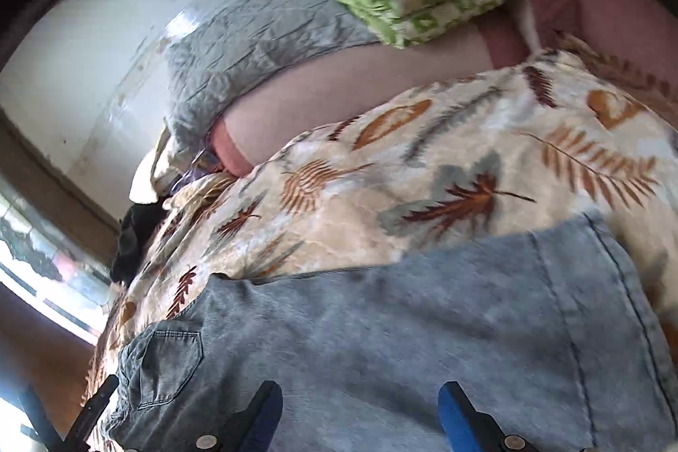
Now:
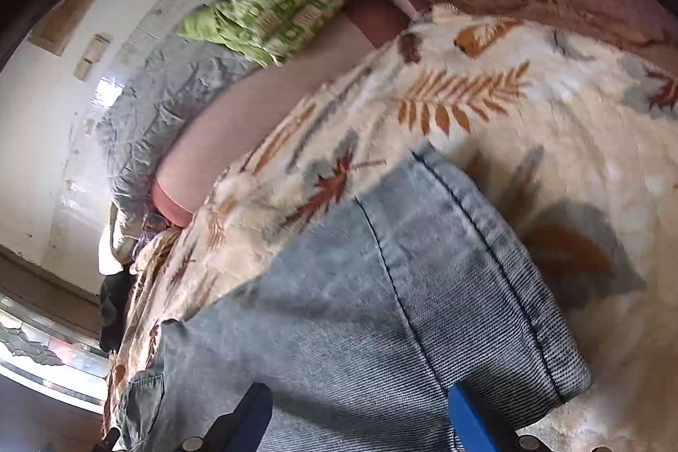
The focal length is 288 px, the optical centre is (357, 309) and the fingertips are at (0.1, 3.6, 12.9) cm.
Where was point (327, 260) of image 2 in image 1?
[491, 282]
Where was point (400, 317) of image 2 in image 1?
[571, 360]
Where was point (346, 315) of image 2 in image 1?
[517, 347]
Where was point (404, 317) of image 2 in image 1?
[574, 360]
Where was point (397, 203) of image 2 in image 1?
[569, 255]
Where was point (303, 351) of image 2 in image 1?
[463, 369]
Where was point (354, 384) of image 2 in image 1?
[518, 409]
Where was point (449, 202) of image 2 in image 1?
[616, 276]
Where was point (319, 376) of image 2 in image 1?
[478, 399]
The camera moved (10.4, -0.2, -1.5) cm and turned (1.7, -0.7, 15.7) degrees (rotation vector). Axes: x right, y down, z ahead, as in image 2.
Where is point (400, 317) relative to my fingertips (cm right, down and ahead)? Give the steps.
In image 1: (571, 360)
Lens distortion: too large to triangulate
Estimated depth ≈ 13.7 cm
Right of the camera = (x - centre x) * depth / focal length = (400 - 357) * 13.7 / 288 = 2.0 cm
Down from the camera = (y - centre y) * depth / focal length = (317 - 309) * 13.7 / 288 = 0.4 cm
From the fingertips = (right, down, depth) - fingertips = (2.0, 0.4, 13.7) - (0.1, 3.6, 12.9) = (1.9, -3.2, 0.8) cm
Is that point where the fingertips would close? no
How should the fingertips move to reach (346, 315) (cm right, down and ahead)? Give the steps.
In image 1: (517, 347)
Lens distortion: too large to triangulate
Estimated depth ≈ 16.0 cm
Right of the camera = (x - centre x) * depth / focal length = (346 - 357) * 16.0 / 288 = -0.6 cm
Down from the camera = (y - centre y) * depth / focal length = (315 - 309) * 16.0 / 288 = 0.3 cm
From the fingertips = (right, down, depth) - fingertips = (-0.6, 0.3, 16.0) - (0.1, 3.6, 12.9) = (-0.7, -3.3, 3.1) cm
Is that point where the fingertips would close? no
